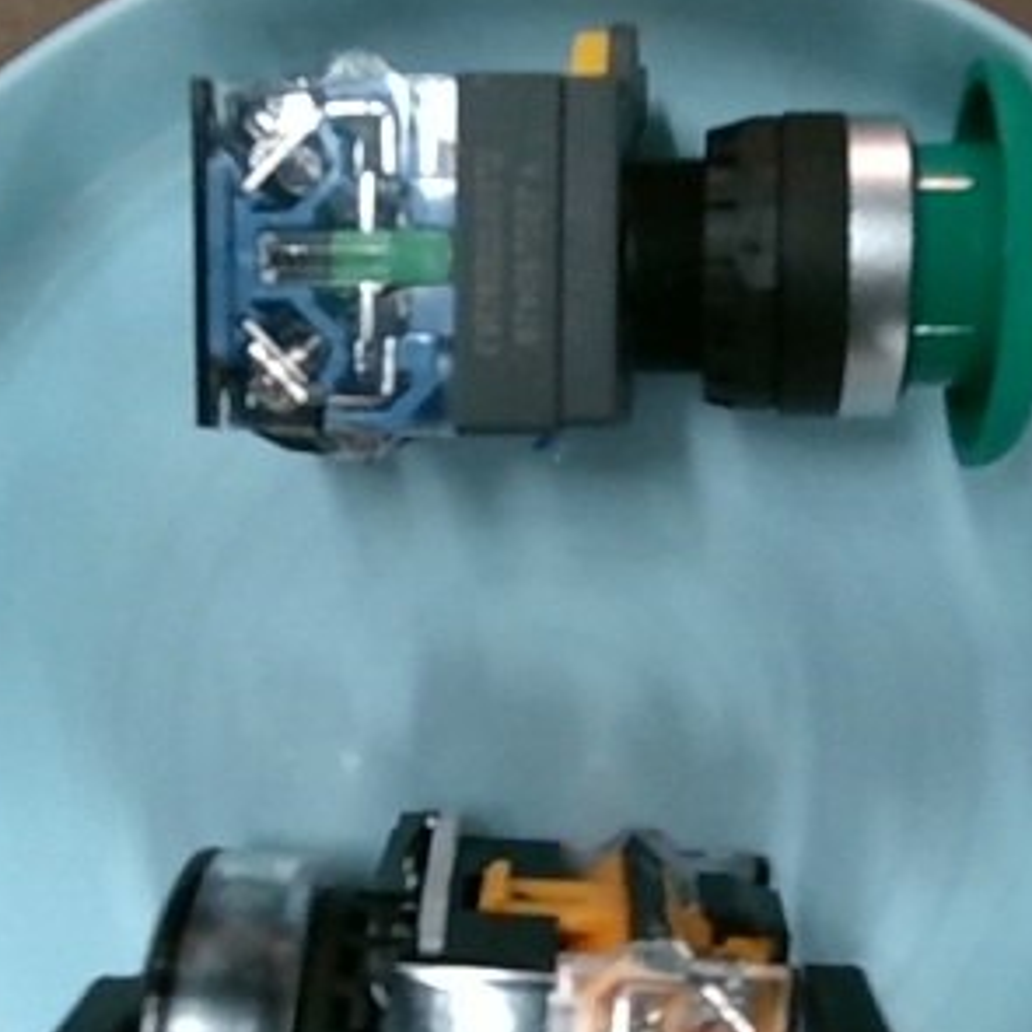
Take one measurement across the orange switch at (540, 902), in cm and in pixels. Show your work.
Actual size ≈ 1.7 cm
Endpoints: (477, 902), (627, 902)
Apparent size = 627 − 477 = 150 px
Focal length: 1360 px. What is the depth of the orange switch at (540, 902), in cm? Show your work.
Distance from the camera = focal length × actual size / apparent size = 1360 × 1.7 / 150 = 15.4 cm
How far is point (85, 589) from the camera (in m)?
0.160
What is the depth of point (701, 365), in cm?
12.7
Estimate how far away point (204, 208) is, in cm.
12.6
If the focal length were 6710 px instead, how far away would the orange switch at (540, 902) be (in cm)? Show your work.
Distance from the camera = focal length × actual size / apparent size = 6710 × 1.7 / 150 = 76.0 cm
